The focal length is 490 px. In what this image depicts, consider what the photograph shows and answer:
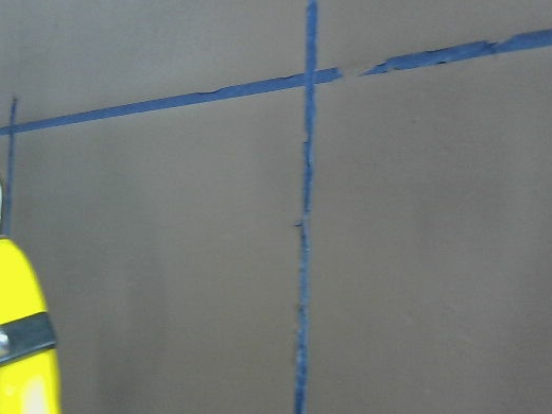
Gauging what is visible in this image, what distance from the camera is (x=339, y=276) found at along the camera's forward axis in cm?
35.6

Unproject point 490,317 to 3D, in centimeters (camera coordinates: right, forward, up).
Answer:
(13.2, 30.2, -6.8)

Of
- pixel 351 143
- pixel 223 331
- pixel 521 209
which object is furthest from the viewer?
pixel 223 331

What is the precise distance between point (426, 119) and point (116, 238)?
31.1 centimetres

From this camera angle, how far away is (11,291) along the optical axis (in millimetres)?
279

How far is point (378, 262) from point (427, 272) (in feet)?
0.110

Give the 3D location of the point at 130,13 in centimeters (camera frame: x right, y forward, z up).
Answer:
(-14.5, 48.9, 19.3)

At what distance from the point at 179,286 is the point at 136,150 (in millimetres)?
140

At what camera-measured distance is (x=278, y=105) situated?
391mm

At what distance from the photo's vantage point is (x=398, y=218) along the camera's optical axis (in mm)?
335

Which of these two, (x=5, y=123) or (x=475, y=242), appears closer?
(x=475, y=242)

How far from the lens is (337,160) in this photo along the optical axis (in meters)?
0.361

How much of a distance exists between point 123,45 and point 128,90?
1.91 inches

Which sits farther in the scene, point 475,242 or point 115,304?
point 115,304

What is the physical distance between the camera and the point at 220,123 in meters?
0.421

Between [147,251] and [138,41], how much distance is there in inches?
8.05

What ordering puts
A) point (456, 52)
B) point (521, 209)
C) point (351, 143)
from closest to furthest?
point (521, 209) < point (456, 52) < point (351, 143)

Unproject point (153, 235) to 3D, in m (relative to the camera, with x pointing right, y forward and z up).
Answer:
(-0.114, 0.454, -0.026)

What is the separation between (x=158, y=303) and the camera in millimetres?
446

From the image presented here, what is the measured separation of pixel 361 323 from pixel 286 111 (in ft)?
0.558

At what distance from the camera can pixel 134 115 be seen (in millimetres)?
477

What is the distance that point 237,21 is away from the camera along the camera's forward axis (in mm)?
417

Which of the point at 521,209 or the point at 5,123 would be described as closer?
the point at 521,209
